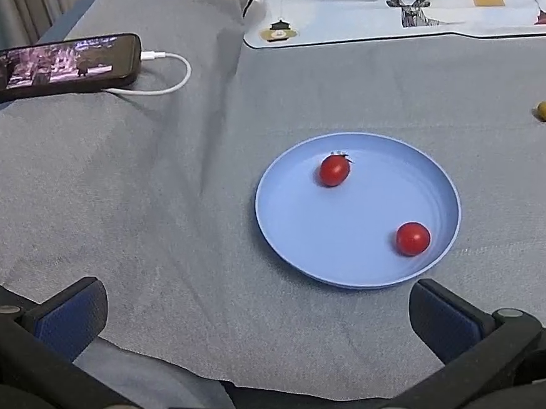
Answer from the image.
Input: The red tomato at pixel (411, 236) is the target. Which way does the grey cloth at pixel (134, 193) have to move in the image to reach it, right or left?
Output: right
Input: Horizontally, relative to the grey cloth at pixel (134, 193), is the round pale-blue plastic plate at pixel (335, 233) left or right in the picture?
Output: right
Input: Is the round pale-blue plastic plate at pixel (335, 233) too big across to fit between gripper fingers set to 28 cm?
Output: no
